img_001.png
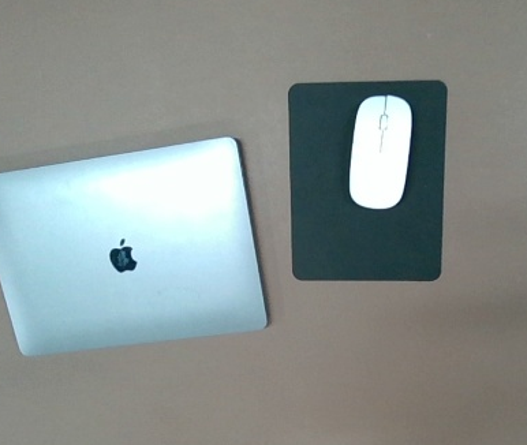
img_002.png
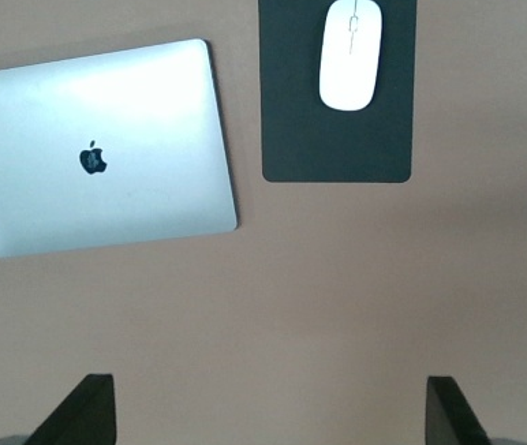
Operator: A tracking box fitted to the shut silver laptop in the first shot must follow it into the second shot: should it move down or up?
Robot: up
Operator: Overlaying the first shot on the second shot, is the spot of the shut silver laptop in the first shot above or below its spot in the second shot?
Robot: below
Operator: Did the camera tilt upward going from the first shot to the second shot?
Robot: no
